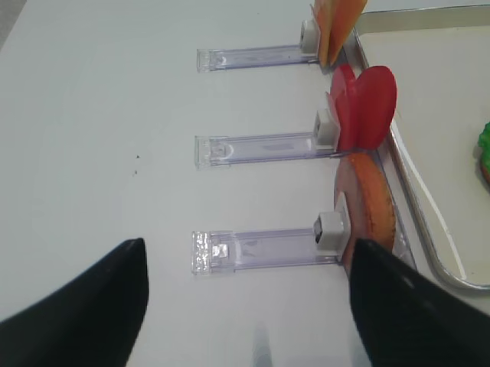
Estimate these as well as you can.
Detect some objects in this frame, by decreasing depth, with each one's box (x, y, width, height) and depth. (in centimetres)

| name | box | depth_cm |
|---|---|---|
| clear plastic rail | [197, 44, 121, 29] | 49.1 |
| beige tray | [355, 5, 135, 286] | 46.2 |
| orange toy food slice | [328, 0, 39, 65] | 40.3 |
| clear plastic rail | [194, 132, 151, 37] | 40.0 |
| clear plastic rail | [192, 228, 146, 46] | 33.2 |
| brown toy patty | [335, 153, 61, 118] | 25.0 |

